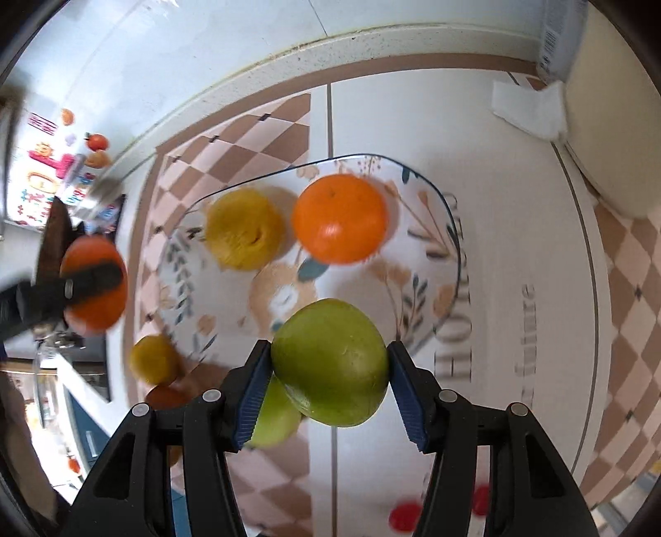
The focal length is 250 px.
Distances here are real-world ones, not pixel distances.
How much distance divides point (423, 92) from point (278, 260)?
0.746 feet

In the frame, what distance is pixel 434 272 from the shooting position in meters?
0.157

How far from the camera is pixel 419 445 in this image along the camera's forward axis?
0.215 feet

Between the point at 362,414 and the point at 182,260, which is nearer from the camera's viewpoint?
the point at 362,414

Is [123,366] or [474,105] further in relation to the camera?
[123,366]

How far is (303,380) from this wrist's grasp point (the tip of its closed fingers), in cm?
3.0

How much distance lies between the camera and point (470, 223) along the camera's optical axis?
169 millimetres

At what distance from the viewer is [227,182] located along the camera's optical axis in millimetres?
259

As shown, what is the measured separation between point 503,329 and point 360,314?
0.390ft

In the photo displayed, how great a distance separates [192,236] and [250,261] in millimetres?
119

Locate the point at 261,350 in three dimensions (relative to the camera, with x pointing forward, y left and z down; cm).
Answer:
(10.7, 3.0, 3.1)

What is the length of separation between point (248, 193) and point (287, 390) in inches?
5.20

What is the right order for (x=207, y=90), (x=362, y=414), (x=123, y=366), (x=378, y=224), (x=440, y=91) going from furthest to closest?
(x=123, y=366), (x=207, y=90), (x=440, y=91), (x=378, y=224), (x=362, y=414)

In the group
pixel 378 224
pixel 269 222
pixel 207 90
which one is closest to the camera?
pixel 378 224

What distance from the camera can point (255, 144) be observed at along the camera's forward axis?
25.6 cm

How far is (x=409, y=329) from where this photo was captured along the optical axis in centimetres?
15.6

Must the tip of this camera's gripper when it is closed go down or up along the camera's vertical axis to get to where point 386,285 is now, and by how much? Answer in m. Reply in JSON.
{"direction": "up", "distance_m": 0.033}

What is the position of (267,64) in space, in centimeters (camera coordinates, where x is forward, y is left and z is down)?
(23.0, 7.8, -27.4)

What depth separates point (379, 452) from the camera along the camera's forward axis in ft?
0.535

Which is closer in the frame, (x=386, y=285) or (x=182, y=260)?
(x=386, y=285)

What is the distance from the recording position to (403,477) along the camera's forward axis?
0.498 ft

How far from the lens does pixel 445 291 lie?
146 millimetres

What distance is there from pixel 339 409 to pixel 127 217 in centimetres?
47.5

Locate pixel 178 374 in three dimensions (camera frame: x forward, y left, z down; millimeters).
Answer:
(241, 172, 108)

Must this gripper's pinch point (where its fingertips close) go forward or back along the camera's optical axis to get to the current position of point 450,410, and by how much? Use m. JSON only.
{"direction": "back", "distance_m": 0.063}

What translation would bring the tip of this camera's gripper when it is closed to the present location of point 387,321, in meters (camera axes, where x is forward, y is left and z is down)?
(0.040, -0.039, -0.008)

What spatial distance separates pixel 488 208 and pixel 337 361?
0.164 meters
